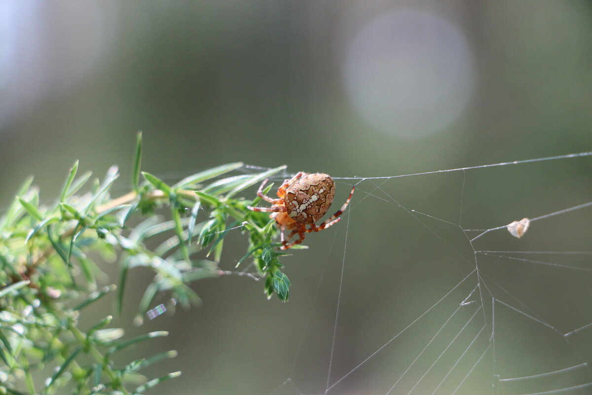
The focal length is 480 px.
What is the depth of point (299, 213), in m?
0.113
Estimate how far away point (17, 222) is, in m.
0.085
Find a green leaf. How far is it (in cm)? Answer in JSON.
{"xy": [206, 175], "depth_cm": 8.5}
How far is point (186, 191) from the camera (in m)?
0.082
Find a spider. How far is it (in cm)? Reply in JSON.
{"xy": [302, 205], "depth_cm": 11.3}
